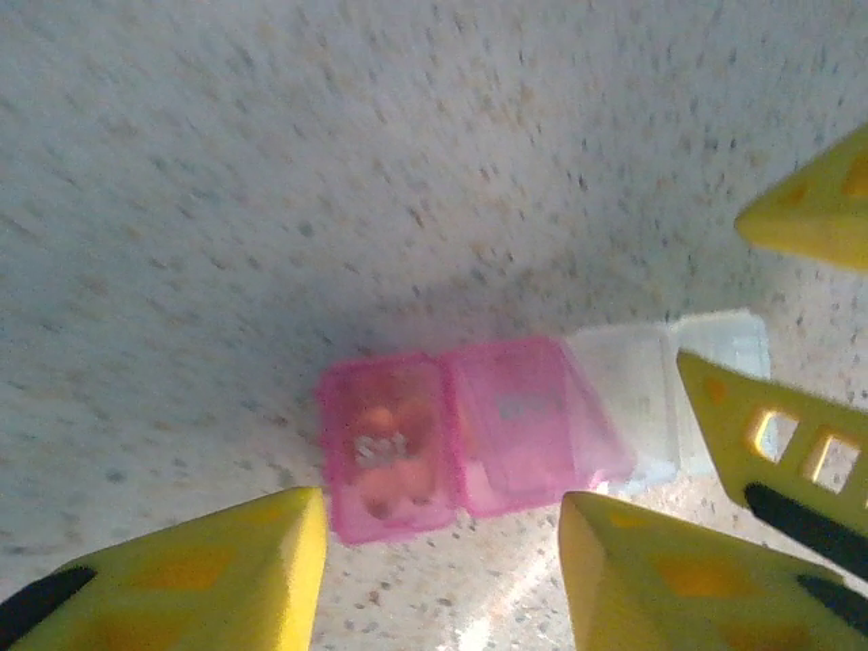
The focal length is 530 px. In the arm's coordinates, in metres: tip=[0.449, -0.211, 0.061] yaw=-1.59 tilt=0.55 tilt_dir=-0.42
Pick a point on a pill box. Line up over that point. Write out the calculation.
Pill box: at (509, 427)
Spot straight below the gripper: (415, 481)
Offset right in the picture ≈ 0.021 m
Offset up in the picture ≈ 0.011 m
Picture right, in the arm's axes = (cos(yaw), sin(yaw)) = (cos(-1.59), sin(-1.59)) = (-0.019, -1.000)
Picture up, in the arm's axes = (-sin(yaw), cos(yaw)) = (1.000, -0.019)
Move = offset right * picture right + offset up * picture up = 0.021 * (-0.019, -1.000) + 0.011 * (1.000, -0.019) = (0.011, -0.021) m
Target = tip + move = (0.449, -0.211) + (0.011, -0.021) = (0.460, -0.232) m
Length of the move = sqrt(0.011^2 + (-0.021)^2) = 0.024 m
Already lined up (within 0.02 m)? 0.024 >= 0.02, so no
